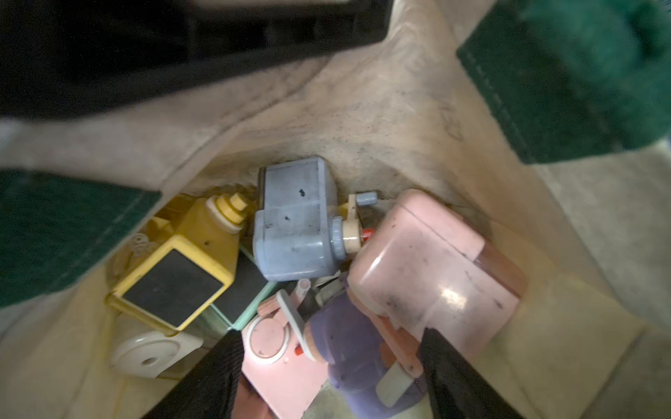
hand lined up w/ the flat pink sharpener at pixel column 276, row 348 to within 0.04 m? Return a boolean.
false
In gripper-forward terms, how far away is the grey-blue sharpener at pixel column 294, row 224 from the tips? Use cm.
7.5 cm in the pointing direction.
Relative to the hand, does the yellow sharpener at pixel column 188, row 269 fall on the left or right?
Left, I think.
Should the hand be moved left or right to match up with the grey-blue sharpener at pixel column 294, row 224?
Left for the grey-blue sharpener at pixel column 294, row 224.
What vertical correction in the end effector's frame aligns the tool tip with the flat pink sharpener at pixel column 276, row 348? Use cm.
Move the gripper 9.0 cm down.
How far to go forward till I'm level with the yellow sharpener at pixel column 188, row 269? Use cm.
5.2 cm more.
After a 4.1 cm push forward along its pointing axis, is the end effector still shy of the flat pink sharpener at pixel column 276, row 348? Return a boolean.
true
